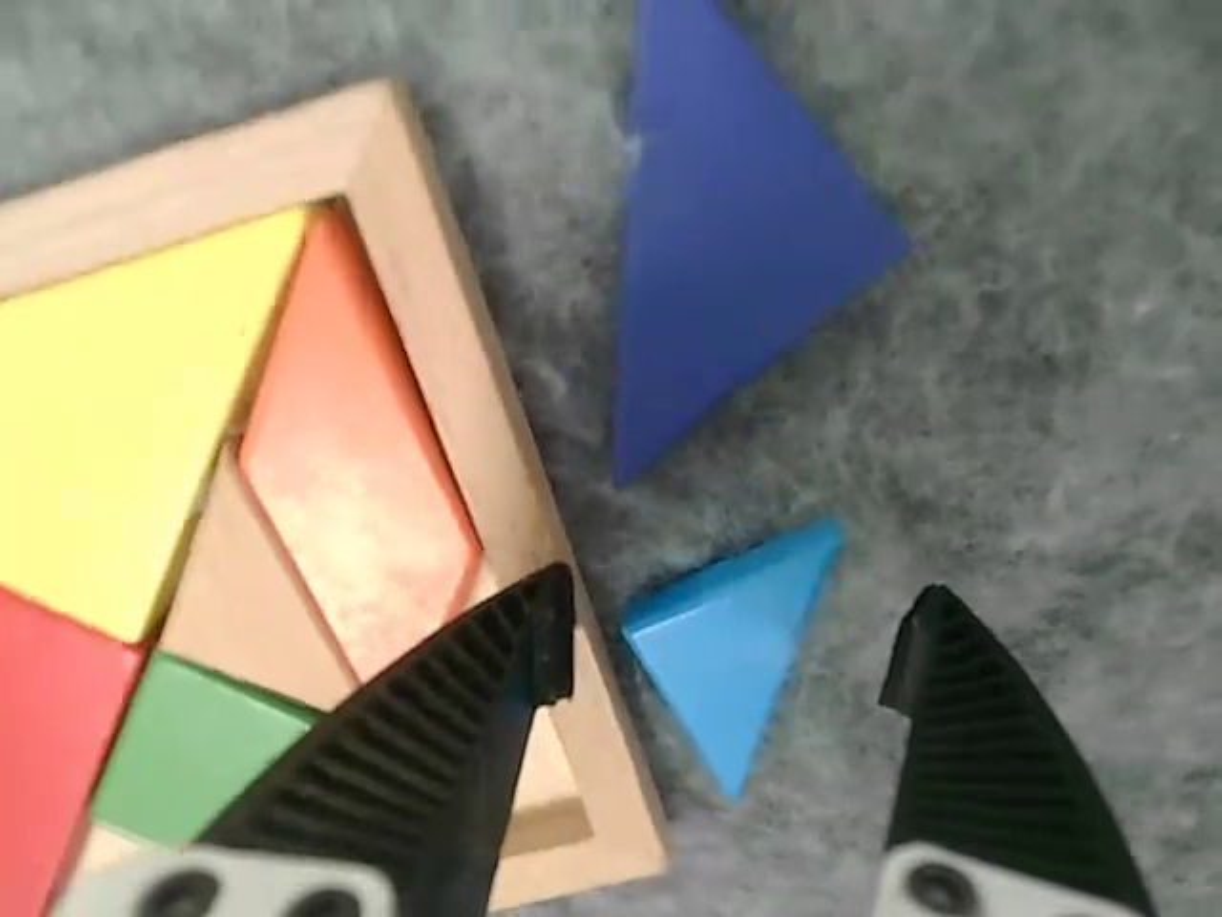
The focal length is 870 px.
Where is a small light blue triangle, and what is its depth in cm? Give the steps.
Position in the image: (736, 640)
Edges: (638, 600), (794, 664)
Size in pixels = sqrt((794 - 638)^2 + (664 - 600)^2) = 169 px
Physical size: about 2.4 cm
Distance from the camera = focal length * physical size / size in pixels = 870 * 2.4 / 169 = 12.4 cm
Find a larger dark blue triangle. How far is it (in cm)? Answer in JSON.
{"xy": [736, 287], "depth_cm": 10.7}
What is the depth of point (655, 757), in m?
0.143
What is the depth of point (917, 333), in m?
0.116
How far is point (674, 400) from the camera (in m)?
0.113
